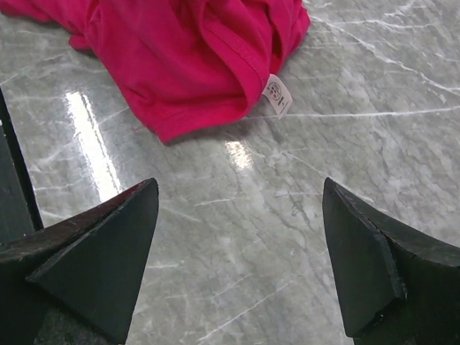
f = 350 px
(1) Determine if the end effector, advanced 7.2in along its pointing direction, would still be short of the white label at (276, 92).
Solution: No.
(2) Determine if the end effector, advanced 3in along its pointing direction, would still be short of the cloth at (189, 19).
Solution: Yes.
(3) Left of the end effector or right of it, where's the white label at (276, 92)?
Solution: Right.
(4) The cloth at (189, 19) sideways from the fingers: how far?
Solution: 0.04m left.
